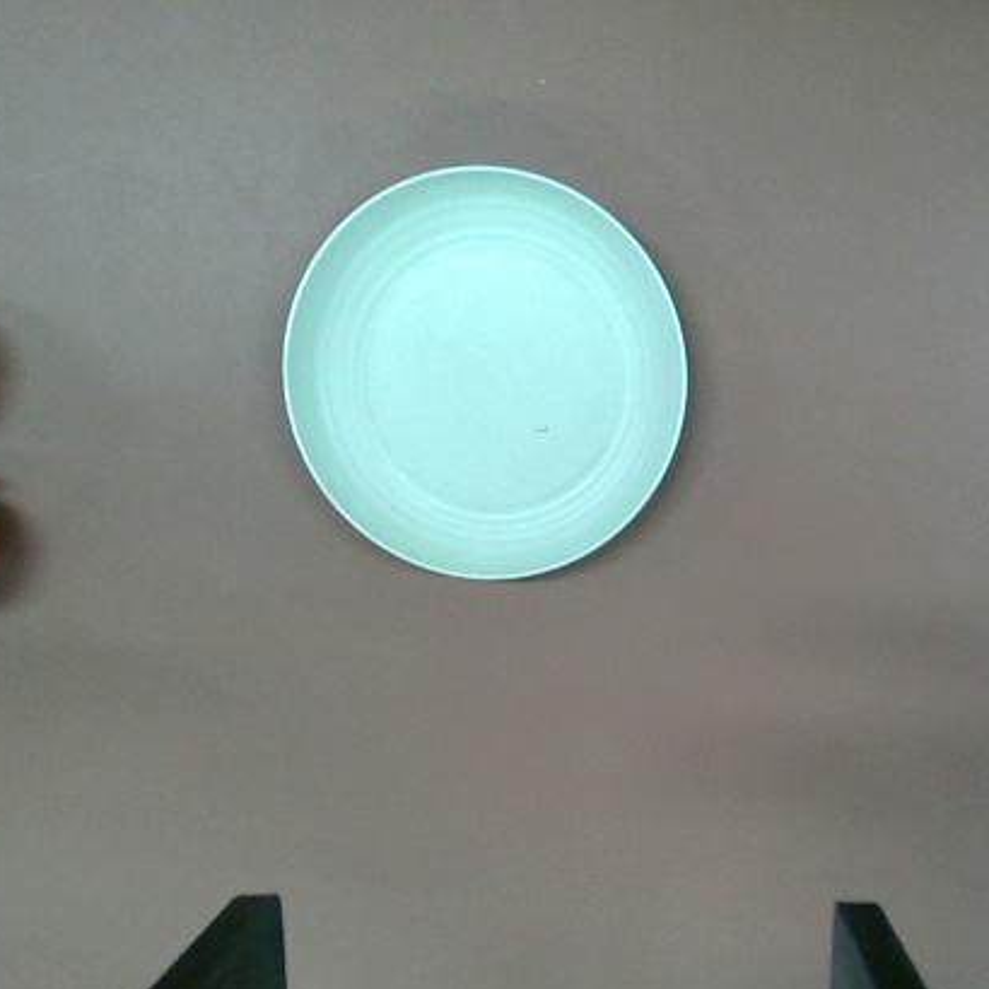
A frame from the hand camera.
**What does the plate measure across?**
It's about 23 centimeters across.

